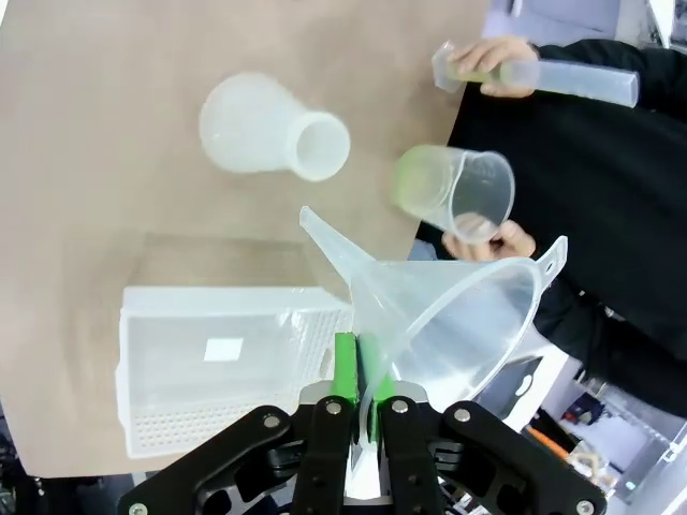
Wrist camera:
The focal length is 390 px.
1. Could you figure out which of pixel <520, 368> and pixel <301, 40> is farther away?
Pixel <520, 368>, I'd say.
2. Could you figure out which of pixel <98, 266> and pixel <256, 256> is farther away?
Pixel <256, 256>, I'd say.
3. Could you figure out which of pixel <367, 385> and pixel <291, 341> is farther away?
Pixel <291, 341>, I'd say.
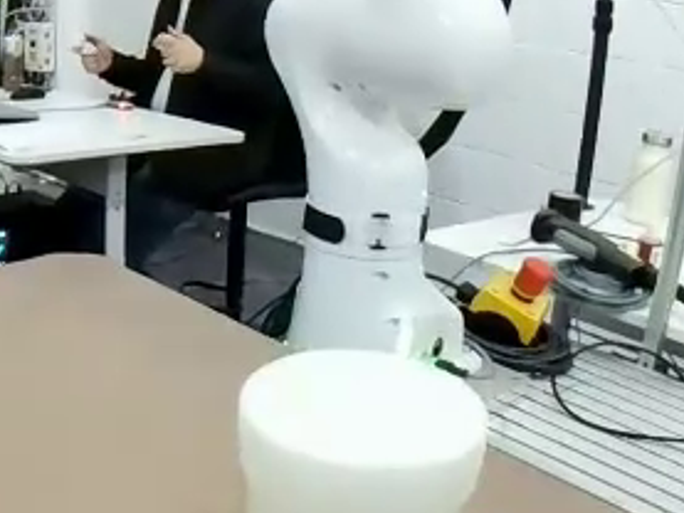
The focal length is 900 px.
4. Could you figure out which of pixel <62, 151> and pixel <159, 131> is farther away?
Pixel <159, 131>, I'd say.
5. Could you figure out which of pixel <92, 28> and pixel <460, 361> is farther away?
Pixel <92, 28>, I'd say.
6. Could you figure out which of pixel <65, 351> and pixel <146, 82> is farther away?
Pixel <146, 82>, I'd say.
